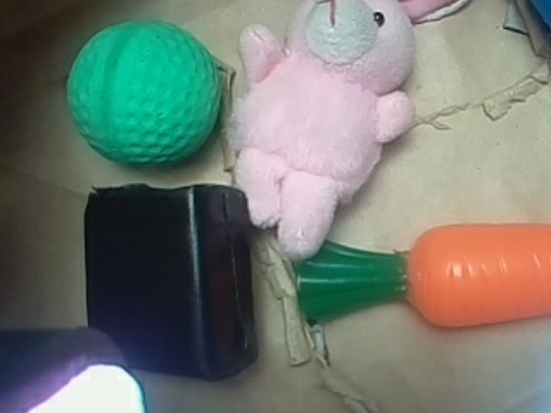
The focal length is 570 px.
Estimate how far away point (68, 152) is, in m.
0.176
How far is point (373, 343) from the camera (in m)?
0.170
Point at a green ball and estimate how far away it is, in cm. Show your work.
Location: (145, 82)
Opposite edges: (68, 93), (220, 93)
Size in the image = 220 - 68 = 152 px
Physical size ~ 4.0 cm
Depth = focal length * physical size / size in the image = 570 * 4.0 / 152 = 15.0 cm
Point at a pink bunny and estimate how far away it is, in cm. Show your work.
Location: (315, 120)
Opposite edges: (286, 33), (409, 126)
Size in the image = sqrt((409 - 286)**2 + (126 - 33)**2) = 154 px
Physical size ~ 4.4 cm
Depth = focal length * physical size / size in the image = 570 * 4.4 / 154 = 16.3 cm
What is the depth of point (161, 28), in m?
0.156
